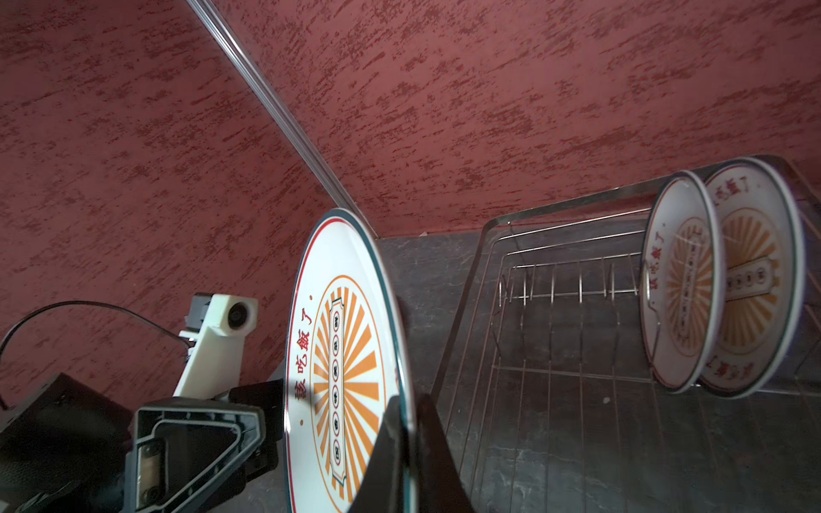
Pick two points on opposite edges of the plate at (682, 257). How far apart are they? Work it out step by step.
True size ≈ 16.6 cm
Edge pixels: (679, 392), (685, 171)
Size in the image = √((685 − 679)² + (392 − 171)²) = 221 px
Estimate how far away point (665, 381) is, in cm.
25.2
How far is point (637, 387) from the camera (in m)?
0.302
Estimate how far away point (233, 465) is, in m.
0.155
